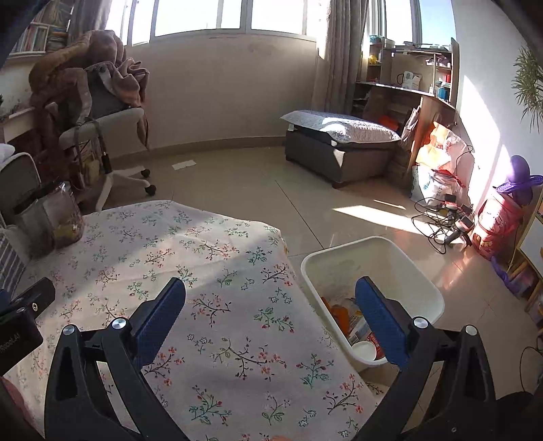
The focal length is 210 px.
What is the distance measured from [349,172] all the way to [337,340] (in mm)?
1084

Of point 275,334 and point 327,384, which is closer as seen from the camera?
point 327,384

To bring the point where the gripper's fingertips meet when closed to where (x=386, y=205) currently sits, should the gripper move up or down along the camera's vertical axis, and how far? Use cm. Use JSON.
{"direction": "up", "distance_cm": 12.8}

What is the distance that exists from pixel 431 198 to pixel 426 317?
108.9 centimetres

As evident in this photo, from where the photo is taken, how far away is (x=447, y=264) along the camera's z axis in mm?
679

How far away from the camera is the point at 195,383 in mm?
174

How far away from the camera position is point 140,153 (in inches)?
59.87

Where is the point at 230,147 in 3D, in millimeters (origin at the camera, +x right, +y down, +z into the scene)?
(-364, -664, 1766)

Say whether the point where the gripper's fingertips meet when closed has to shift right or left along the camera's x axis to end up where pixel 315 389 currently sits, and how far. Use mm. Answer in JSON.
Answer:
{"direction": "right", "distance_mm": 47}

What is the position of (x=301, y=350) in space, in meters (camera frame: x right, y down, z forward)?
(0.035, 0.152, 0.213)

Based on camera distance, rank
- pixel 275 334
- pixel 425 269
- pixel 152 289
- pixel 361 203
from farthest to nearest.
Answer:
pixel 361 203
pixel 425 269
pixel 152 289
pixel 275 334

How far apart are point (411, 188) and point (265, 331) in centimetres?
143.5

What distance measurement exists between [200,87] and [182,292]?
1.81 m

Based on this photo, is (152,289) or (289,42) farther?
(289,42)

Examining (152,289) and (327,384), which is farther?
(152,289)

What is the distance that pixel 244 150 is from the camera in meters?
1.72

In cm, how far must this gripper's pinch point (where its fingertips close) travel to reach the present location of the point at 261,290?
16.8

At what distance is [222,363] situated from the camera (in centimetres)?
19.7

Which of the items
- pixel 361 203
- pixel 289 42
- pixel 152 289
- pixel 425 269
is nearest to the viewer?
pixel 152 289

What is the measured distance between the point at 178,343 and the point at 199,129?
69.55 inches

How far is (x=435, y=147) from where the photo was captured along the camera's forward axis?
0.97m

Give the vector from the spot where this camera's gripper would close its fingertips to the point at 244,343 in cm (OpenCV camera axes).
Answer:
(-3.4, 11.1, 9.3)

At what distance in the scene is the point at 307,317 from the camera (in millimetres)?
249

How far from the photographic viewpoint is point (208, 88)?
142.6cm

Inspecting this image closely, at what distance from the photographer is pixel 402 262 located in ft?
1.19

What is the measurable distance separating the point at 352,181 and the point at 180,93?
59.60 inches

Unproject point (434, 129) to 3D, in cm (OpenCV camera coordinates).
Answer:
(104.7, -59.3, 94.7)
